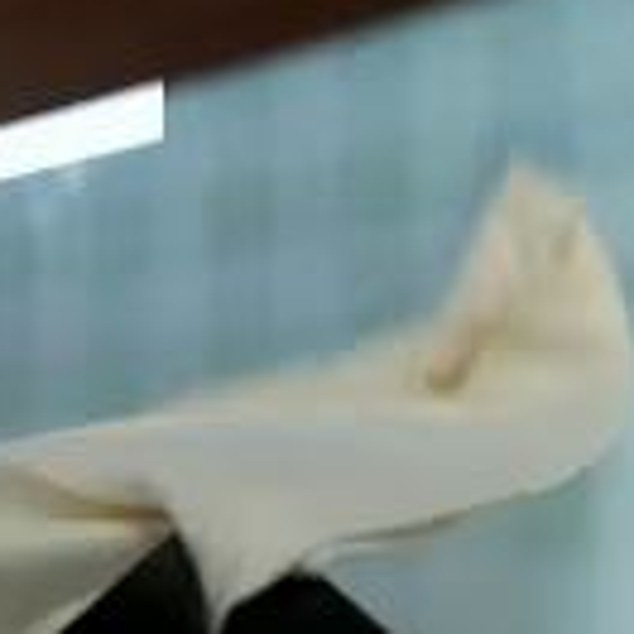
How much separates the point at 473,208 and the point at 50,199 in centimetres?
25.0

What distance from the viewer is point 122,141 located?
0.614 m

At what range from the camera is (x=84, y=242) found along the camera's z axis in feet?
2.011

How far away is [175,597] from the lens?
0.155 m

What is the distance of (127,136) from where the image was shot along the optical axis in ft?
2.014

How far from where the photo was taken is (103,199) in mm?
610

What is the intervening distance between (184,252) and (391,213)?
11.7 cm

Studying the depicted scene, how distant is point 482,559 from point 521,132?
0.193 metres

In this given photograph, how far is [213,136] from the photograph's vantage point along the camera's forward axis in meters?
0.584

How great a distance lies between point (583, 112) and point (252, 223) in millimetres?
169

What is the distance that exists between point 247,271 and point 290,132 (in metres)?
0.074

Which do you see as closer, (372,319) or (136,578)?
(136,578)

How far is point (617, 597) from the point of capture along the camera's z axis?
0.461 metres

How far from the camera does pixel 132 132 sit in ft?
2.013

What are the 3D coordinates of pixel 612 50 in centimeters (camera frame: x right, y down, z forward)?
(12.9, -11.8, 50.3)

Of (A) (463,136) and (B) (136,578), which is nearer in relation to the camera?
(B) (136,578)

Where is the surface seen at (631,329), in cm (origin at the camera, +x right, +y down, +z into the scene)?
(13.3, 0.5, 48.3)

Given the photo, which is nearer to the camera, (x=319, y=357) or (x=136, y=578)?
(x=136, y=578)

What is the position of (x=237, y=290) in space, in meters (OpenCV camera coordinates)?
(-0.041, -0.014, 0.569)

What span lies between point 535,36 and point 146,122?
0.709ft

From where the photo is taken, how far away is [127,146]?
61.2 cm
